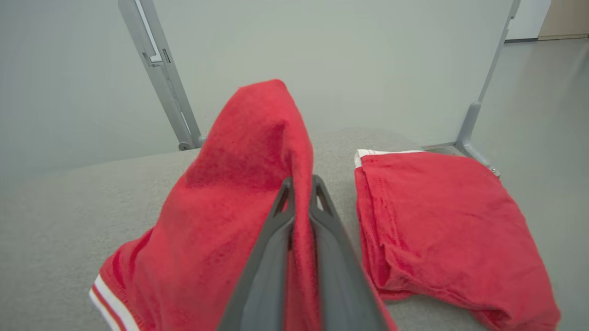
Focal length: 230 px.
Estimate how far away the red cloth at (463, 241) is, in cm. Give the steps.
Actual span ≈ 13.9 cm
Edges: (362, 247), (532, 238)
Span in the image = sqrt((532 - 362)^2 + (247 - 238)^2) = 170 px
Depth = focal length * actual span / span in the image = 230 * 13.9 / 170 = 18.8 cm
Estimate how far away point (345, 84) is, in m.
0.714
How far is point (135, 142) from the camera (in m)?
0.714
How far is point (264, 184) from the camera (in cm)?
12.0
